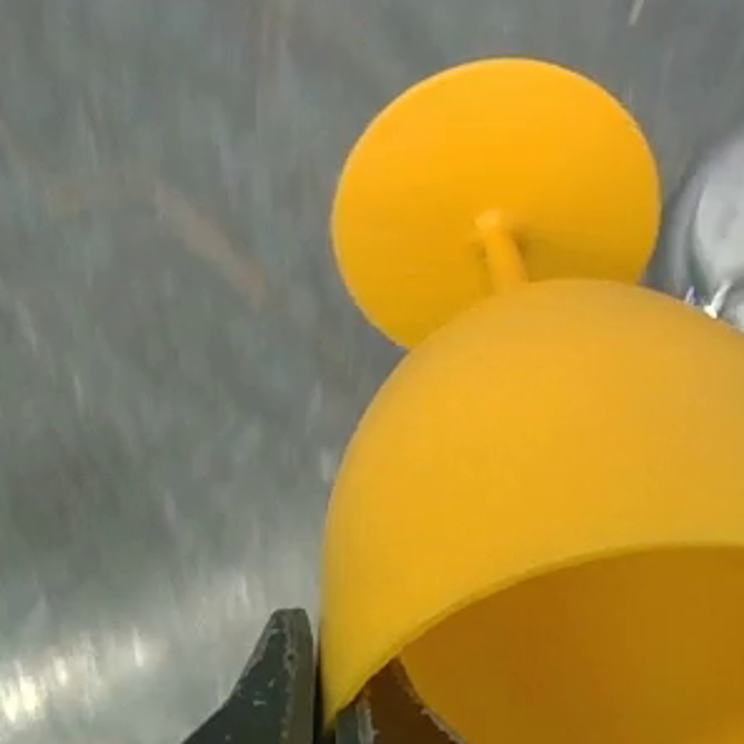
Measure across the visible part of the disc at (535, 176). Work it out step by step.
Actual size ≈ 6.9 cm
Edges: (334, 234), (647, 144)
Size in pixels = √((647 - 334)² + (234 - 144)²) = 326 px
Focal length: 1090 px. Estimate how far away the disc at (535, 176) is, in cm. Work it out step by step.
Depth = focal length · actual size / size in pixels = 1090 · 6.9 / 326 = 23.1 cm
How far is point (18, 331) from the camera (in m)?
0.458
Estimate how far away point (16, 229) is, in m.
0.471
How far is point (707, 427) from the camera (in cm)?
11.4
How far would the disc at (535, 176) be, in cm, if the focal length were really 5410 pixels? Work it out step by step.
Depth = focal length · actual size / size in pixels = 5410 · 6.9 / 326 = 114.5 cm
